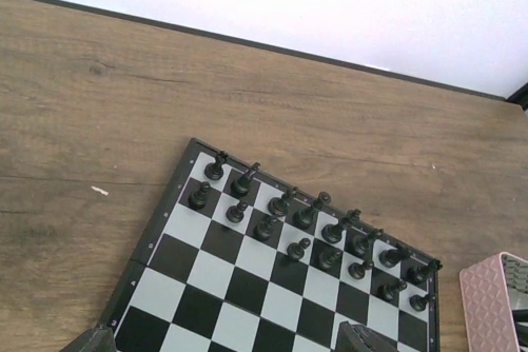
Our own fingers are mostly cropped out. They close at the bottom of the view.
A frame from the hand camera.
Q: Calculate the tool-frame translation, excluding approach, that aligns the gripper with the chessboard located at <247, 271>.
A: 1.8 cm to the right / 12.2 cm down
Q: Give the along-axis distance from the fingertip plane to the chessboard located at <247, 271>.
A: 21.0 cm
